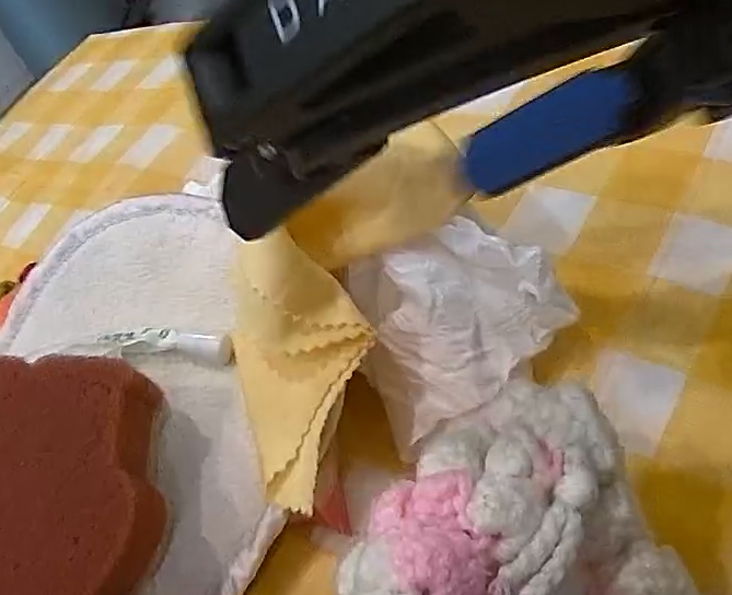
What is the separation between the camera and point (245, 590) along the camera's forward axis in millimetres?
224

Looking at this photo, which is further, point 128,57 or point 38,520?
point 128,57

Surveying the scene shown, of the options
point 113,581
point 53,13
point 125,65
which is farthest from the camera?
point 53,13

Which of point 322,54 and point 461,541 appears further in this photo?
point 461,541

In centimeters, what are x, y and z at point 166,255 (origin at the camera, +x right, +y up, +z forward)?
(-6.4, 1.5, 25.9)

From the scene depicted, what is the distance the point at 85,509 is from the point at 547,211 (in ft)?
0.595

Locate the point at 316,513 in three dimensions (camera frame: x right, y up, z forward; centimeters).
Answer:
(-1.5, -6.1, 22.9)

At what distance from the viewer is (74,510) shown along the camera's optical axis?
191 millimetres

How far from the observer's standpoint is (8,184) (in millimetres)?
457

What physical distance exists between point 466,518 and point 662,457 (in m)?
0.106

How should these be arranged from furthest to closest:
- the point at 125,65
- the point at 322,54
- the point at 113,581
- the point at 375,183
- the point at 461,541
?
1. the point at 125,65
2. the point at 375,183
3. the point at 113,581
4. the point at 461,541
5. the point at 322,54

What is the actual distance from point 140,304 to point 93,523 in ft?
0.273

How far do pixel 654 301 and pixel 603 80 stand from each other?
8.9 cm

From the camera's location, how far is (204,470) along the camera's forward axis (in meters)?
0.224

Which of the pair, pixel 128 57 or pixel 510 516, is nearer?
pixel 510 516

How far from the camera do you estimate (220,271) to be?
25.1cm

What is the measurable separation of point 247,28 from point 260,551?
155 millimetres

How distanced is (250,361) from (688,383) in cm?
12.4

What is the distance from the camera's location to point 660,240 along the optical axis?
0.258m

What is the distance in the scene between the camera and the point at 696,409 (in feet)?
0.708

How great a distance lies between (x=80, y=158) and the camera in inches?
17.12

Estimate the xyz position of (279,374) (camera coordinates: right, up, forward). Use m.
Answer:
(-0.023, -0.020, 0.219)

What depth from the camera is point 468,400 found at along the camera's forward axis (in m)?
0.221
